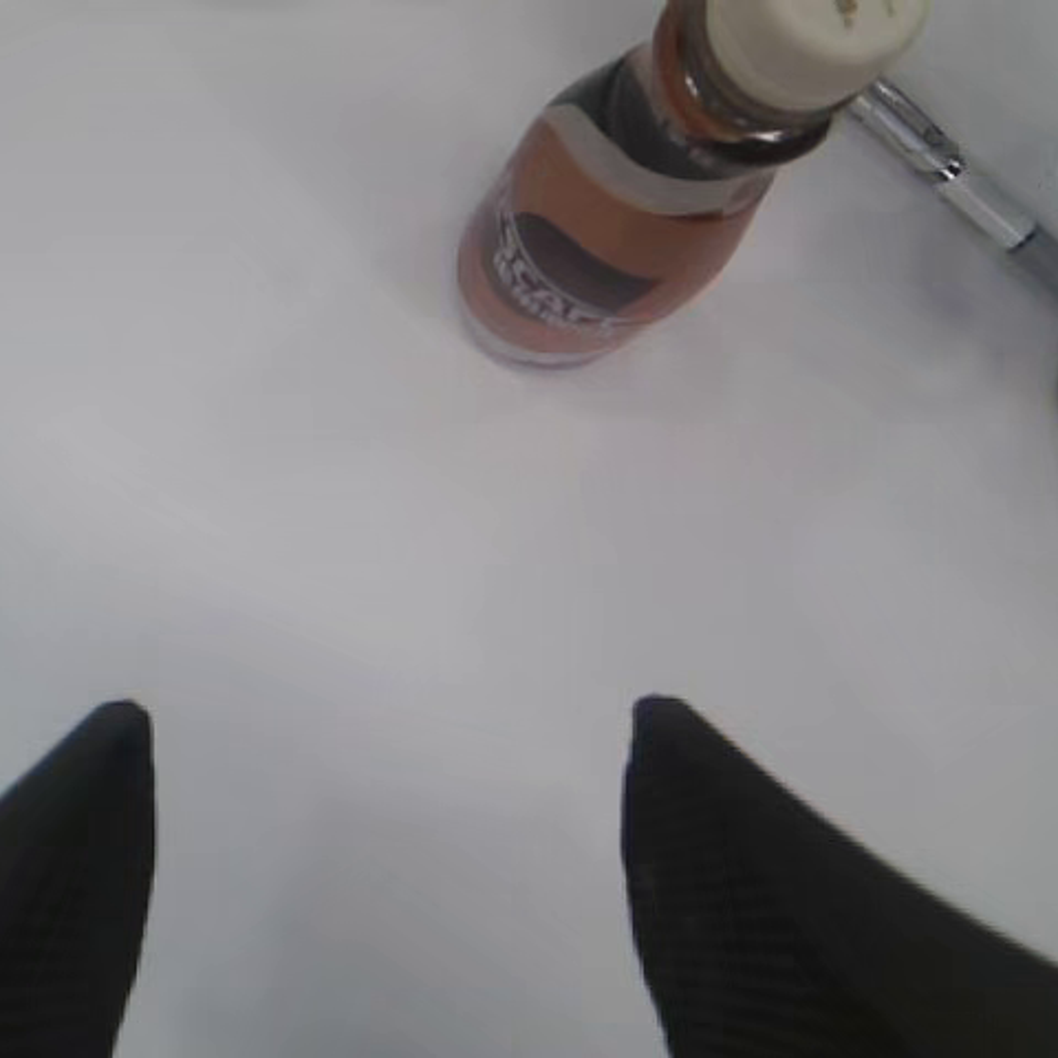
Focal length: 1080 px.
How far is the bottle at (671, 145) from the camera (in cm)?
22.2
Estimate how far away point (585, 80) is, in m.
0.234
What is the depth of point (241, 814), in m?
0.295
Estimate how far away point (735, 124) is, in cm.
19.0
